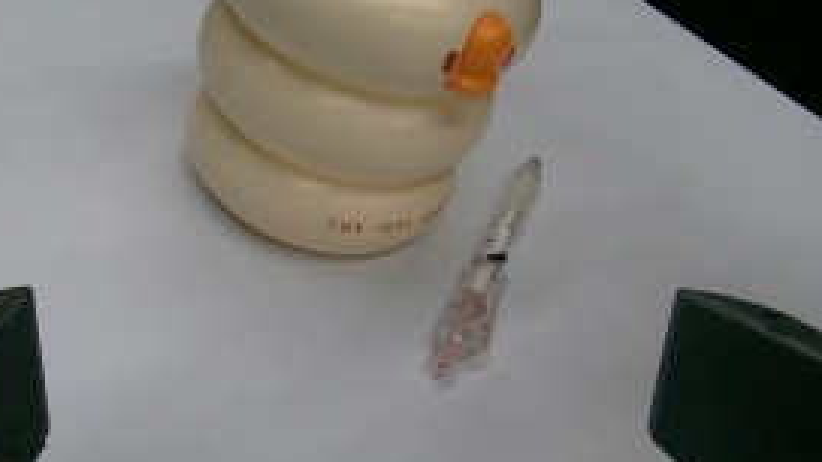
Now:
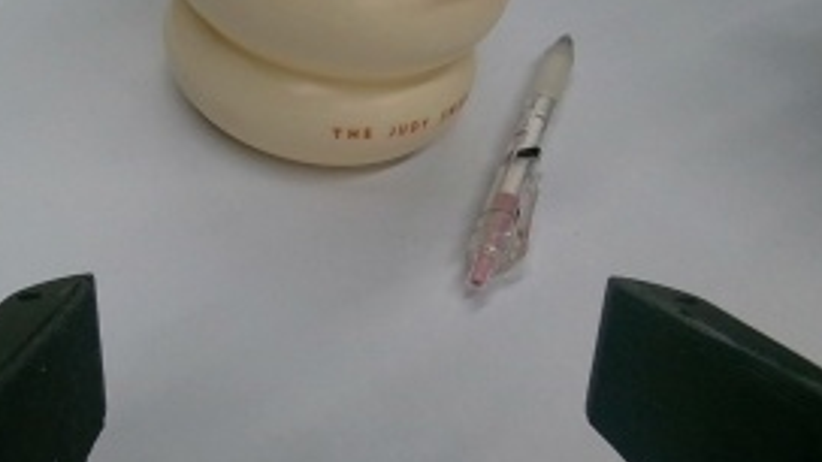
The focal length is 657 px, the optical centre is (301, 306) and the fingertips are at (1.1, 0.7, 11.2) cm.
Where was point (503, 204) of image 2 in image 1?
[471, 300]
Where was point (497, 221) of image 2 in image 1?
[464, 314]
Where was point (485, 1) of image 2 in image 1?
[465, 130]
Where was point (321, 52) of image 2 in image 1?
[324, 156]
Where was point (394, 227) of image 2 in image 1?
[375, 311]
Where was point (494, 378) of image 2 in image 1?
[455, 452]
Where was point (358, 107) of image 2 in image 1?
[351, 204]
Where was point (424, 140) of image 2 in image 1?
[406, 238]
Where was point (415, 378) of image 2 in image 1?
[385, 445]
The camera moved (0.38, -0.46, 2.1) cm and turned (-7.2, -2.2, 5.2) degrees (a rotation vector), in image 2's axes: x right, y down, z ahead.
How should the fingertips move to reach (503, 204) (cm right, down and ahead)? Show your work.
In image 1: (471, 300)
Lens distortion: small
Without the rotation = (471, 300) rotated by (7.2, 2.2, -5.2) degrees = (495, 200)
Parallax in x = 495 − 503 = -8 px, too small to triangulate
Estimated depth ≈ 19.8 cm
Right of the camera = (x − centre x) × depth / focal length = (503 − 301) × 19.8 / 657 = 6.1 cm
Down from the camera = (y − centre y) × depth / focal length = (204 − 306) × 19.8 / 657 = -3.1 cm
From the fingertips = (right, down, depth) − fingertips = (6.1, -3.1, 19.8) − (1.1, 0.7, 11.2) = (5.0, -3.8, 8.6) cm
Between the fingers? no
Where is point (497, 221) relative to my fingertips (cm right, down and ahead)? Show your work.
In image 1: (464, 314)
Lens distortion: small
Without the rotation = (464, 314) rotated by (7.2, 2.2, -5.2) degrees = (489, 215)
Parallax in x = 489 − 497 = -8 px, too small to triangulate
Estimated depth ≈ 19.2 cm
Right of the camera = (x − centre x) × depth / focal length = (497 − 301) × 19.2 / 657 = 5.7 cm
Down from the camera = (y − centre y) × depth / focal length = (221 − 306) × 19.2 / 657 = -2.5 cm
From the fingertips = (right, down, depth) − fingertips = (5.7, -2.5, 19.2) − (1.1, 0.7, 11.2) = (4.6, -3.2, 8.0) cm
Between the fingers? no
